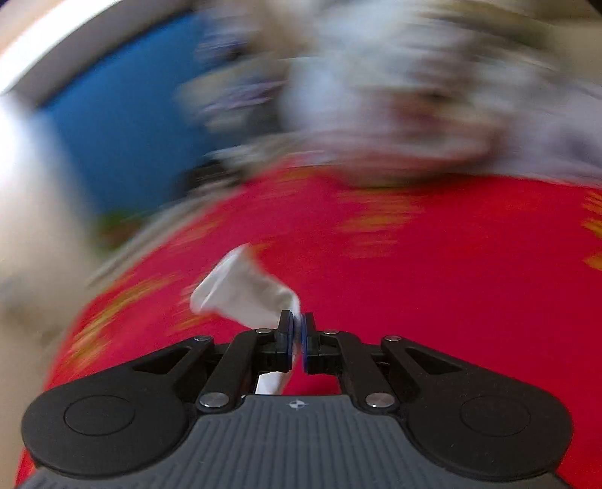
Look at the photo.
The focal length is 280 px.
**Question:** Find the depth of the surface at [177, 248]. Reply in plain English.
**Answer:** 1156 millimetres or so.

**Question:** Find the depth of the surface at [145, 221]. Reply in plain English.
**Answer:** 2100 millimetres or so.

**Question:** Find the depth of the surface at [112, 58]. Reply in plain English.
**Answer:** 1689 millimetres or so.

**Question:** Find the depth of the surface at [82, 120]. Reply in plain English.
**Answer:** 1778 millimetres or so.

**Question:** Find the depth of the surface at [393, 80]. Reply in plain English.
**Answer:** 384 millimetres or so.

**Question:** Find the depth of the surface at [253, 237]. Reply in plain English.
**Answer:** 793 millimetres or so.

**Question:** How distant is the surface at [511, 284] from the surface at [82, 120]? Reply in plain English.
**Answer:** Looks like 2936 millimetres.

